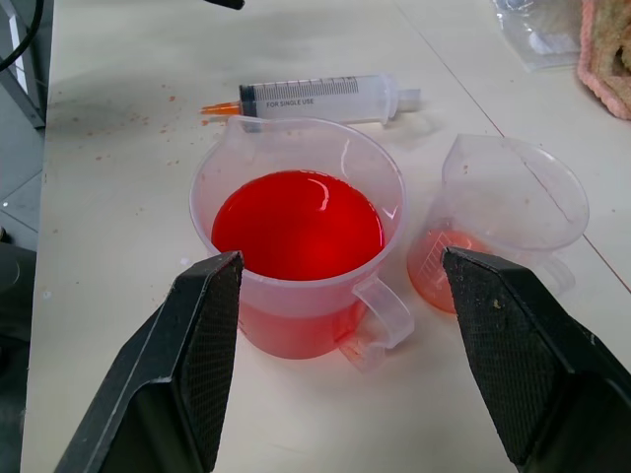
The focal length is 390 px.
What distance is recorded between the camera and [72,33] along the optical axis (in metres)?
0.40

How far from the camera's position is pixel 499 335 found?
0.07 metres

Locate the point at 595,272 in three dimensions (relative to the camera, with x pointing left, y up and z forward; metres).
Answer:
(-0.207, -0.028, 0.280)

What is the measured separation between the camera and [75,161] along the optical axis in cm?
30.4

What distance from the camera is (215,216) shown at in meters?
0.18

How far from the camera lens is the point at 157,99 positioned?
1.139 ft

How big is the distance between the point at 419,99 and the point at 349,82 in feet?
0.29

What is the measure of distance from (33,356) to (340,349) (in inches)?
7.07

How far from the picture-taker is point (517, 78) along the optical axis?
0.41m

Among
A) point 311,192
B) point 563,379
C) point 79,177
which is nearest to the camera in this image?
point 563,379

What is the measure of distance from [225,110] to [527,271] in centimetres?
29.7

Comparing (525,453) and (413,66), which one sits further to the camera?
(413,66)

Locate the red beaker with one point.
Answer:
(295, 236)

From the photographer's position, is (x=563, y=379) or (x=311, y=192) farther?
(x=311, y=192)

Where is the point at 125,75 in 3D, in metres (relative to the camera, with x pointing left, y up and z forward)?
(0.174, 0.150, 0.363)

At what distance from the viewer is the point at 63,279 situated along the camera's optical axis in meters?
0.25

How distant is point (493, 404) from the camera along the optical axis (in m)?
0.08

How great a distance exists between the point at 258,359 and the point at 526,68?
41.0 centimetres
